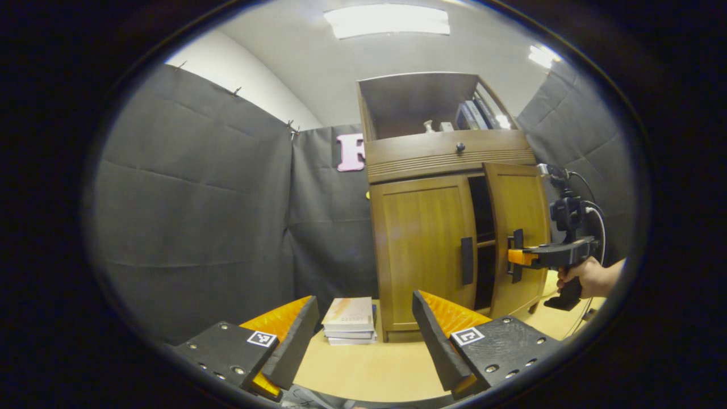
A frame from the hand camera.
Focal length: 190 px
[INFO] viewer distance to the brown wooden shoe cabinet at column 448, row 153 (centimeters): 47.3
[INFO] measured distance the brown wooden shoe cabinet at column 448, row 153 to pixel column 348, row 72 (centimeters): 241.7
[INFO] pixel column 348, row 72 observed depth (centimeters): 183.8
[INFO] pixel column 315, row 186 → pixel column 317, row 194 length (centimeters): 7.1
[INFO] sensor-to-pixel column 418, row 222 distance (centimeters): 46.7
